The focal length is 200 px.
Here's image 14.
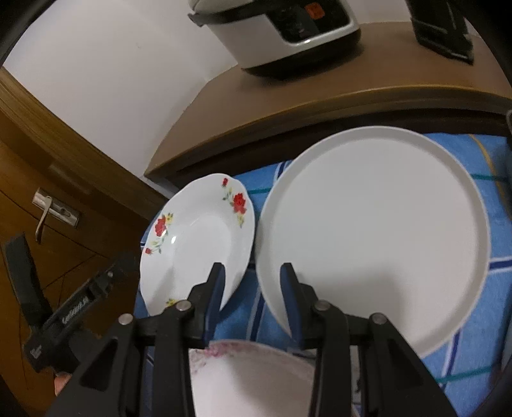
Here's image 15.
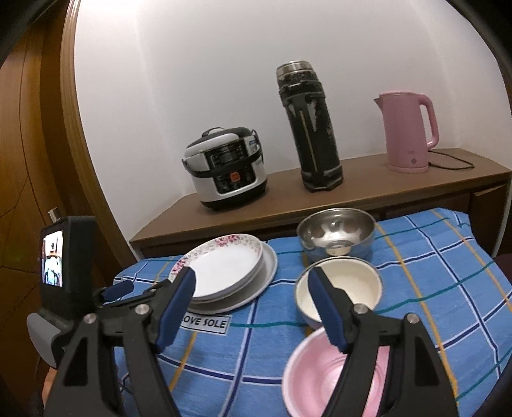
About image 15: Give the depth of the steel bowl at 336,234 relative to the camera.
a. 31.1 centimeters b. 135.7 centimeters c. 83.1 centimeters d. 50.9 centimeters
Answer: a. 31.1 centimeters
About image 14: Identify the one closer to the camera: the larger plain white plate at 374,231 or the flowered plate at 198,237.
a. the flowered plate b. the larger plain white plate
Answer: b. the larger plain white plate
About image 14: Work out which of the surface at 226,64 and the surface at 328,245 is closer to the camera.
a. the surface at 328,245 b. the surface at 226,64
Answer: a. the surface at 328,245
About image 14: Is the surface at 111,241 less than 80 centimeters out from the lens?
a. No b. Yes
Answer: b. Yes
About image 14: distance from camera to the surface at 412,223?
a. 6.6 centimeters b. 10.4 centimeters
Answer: b. 10.4 centimeters
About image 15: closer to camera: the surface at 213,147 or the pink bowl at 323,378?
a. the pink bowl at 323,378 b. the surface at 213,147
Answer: a. the pink bowl at 323,378
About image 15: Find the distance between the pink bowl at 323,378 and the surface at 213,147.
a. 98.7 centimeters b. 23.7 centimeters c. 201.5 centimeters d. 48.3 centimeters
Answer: d. 48.3 centimeters
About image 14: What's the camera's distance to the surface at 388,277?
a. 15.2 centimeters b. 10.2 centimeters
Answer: b. 10.2 centimeters
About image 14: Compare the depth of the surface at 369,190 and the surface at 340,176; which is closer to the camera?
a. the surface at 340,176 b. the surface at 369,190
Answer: b. the surface at 369,190
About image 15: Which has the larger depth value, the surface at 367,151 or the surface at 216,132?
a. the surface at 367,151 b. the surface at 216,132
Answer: a. the surface at 367,151
